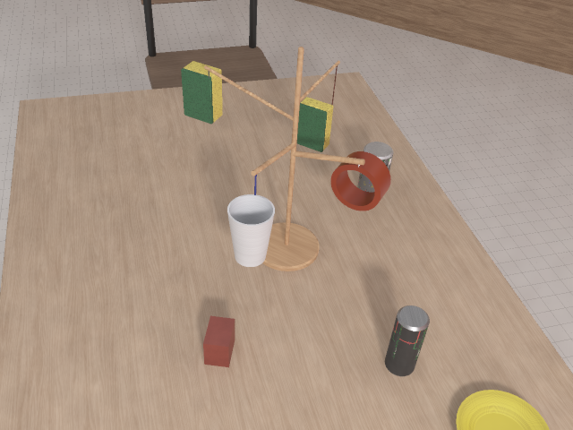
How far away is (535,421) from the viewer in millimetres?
995

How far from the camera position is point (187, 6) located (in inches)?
145.93

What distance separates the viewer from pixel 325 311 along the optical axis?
1.17 m

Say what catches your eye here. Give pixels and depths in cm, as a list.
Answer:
- cup [248, 235]: 99.3 cm

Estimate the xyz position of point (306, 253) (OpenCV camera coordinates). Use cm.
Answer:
(4.1, 7.8, 125.9)

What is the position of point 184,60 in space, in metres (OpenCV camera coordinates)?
(-0.372, -0.565, 2.245)

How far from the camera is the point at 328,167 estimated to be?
150.7cm

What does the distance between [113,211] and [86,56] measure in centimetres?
210.6

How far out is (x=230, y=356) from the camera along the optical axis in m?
1.06

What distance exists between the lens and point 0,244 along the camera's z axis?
2.14 meters

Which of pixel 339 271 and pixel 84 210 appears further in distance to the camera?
pixel 84 210

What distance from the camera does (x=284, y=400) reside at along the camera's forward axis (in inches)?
40.03

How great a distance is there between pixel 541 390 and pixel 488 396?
108 mm

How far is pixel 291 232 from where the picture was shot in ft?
4.28

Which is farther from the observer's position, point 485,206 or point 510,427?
point 485,206

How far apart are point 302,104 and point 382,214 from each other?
1.087ft

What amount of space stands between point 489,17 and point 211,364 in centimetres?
292.4

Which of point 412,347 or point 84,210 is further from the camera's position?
point 84,210
